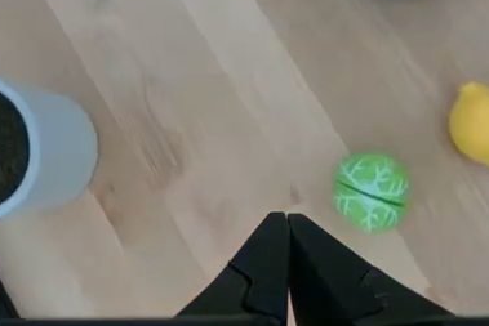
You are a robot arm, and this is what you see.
If an object sitting exactly at the photo's centre swapped places with the green round produce at (370, 178), which way would that object move, right or left? Answer: right
Scanning the image right to left, which of the yellow lemon at (488, 117) or the green round produce at (370, 178) would the arm reach last? Answer: the green round produce
